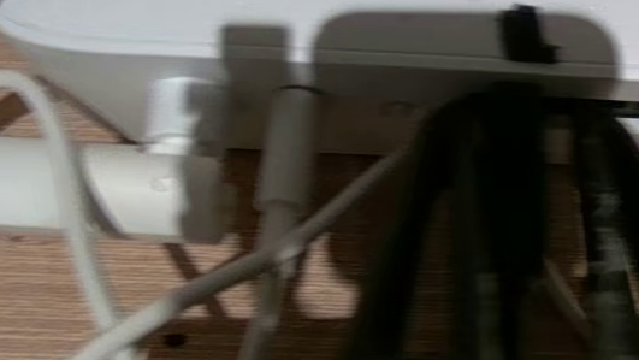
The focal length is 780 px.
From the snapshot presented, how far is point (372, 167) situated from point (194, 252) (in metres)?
0.035

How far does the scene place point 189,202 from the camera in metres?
0.123

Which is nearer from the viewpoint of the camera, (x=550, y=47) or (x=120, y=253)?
(x=550, y=47)

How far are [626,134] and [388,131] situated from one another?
0.043 meters

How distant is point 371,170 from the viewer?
138 mm

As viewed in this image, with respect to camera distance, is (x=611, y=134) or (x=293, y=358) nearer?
(x=611, y=134)

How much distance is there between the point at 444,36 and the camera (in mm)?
115

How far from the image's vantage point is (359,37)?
0.116 meters

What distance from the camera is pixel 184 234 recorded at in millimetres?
125

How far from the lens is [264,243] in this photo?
11.8cm

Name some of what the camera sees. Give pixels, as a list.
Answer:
- black ethernet cable (493, 194)

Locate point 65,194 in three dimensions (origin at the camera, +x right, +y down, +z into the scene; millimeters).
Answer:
(-36, 2, 122)

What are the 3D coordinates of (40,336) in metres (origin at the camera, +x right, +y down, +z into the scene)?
(-0.046, 0.026, 0.143)

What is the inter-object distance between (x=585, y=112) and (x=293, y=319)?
0.061 metres

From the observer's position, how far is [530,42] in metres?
0.113

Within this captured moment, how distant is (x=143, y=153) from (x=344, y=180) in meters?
0.039

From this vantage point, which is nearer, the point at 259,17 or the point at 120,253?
the point at 259,17

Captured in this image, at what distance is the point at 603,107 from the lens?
117 millimetres
